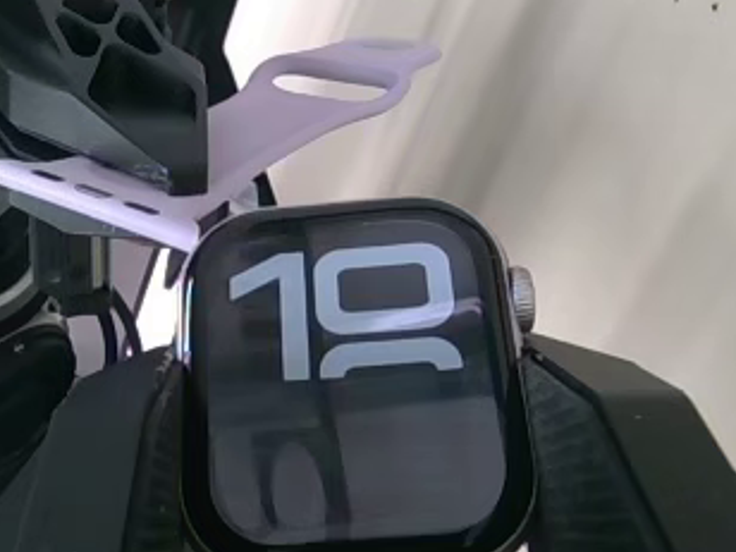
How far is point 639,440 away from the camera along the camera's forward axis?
0.246 ft

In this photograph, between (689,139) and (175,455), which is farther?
(689,139)

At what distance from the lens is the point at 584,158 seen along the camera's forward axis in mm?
229

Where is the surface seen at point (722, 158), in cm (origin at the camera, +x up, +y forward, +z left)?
(2.2, 18.8, -6.7)

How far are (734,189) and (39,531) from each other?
0.500 feet

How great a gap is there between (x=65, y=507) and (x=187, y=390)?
28 millimetres

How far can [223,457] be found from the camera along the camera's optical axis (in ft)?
0.300

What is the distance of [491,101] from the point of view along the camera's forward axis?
0.911 feet

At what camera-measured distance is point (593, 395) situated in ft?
0.267

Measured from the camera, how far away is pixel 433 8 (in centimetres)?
33.6

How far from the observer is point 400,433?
0.304 ft

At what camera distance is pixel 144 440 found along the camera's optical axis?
7.8 centimetres

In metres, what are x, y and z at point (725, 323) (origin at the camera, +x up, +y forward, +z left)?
(-0.009, 0.179, -0.064)

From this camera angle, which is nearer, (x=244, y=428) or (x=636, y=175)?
(x=244, y=428)

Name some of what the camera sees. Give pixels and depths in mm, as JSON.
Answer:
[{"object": "pale lavender strap", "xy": [254, 127], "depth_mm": 149}]

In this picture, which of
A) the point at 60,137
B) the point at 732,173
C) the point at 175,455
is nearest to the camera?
the point at 175,455

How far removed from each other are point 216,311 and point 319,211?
17 mm
